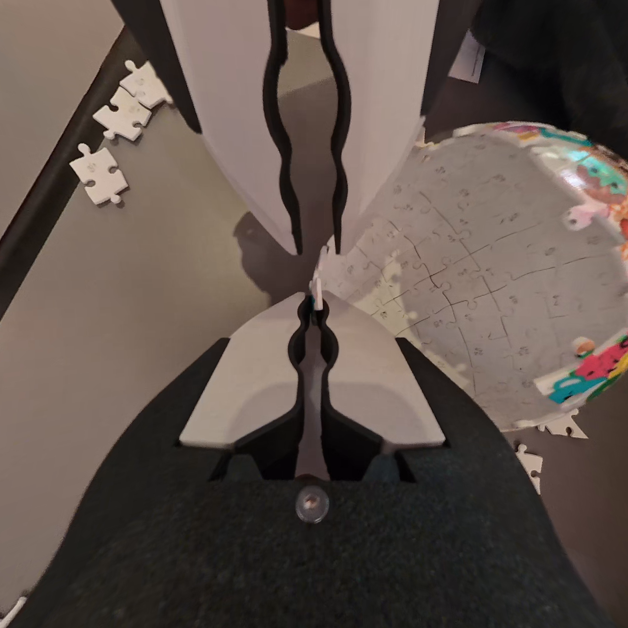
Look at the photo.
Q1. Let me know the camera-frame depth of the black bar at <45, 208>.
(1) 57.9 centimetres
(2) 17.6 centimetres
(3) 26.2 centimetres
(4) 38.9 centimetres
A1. (2) 17.6 centimetres

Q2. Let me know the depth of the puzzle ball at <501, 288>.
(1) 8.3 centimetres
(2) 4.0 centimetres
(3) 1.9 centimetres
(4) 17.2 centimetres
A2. (1) 8.3 centimetres

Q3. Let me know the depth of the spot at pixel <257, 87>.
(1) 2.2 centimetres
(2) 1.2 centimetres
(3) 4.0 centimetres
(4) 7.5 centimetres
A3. (4) 7.5 centimetres

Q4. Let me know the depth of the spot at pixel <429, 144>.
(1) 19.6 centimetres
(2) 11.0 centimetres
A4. (2) 11.0 centimetres

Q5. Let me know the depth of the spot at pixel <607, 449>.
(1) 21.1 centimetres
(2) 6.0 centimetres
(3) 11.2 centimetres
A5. (1) 21.1 centimetres

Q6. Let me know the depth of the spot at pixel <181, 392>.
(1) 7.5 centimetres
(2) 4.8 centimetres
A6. (1) 7.5 centimetres

